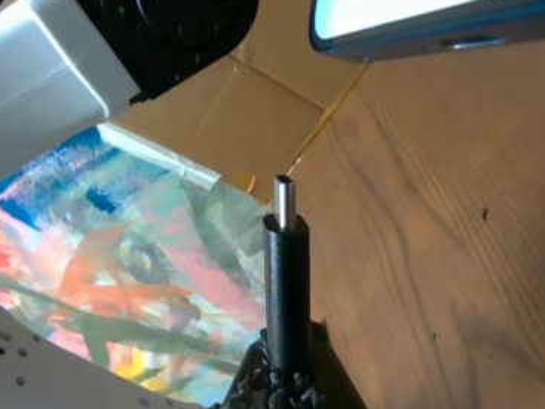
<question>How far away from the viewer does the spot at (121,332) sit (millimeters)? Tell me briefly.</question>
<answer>Looks like 1148 millimetres.</answer>
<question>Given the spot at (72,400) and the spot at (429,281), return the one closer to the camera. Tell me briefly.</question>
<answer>The spot at (72,400) is closer to the camera.</answer>
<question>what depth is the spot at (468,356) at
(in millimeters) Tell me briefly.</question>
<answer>Around 396 millimetres.</answer>
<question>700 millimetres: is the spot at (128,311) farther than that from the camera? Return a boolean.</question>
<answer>True</answer>
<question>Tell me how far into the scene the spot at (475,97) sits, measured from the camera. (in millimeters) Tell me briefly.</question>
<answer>It's roughly 523 millimetres from the lens.</answer>
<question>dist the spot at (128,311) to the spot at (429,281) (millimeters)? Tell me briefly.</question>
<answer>Looks like 820 millimetres.</answer>
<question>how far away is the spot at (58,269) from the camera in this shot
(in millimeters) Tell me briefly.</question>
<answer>Roughly 1023 millimetres from the viewpoint.</answer>
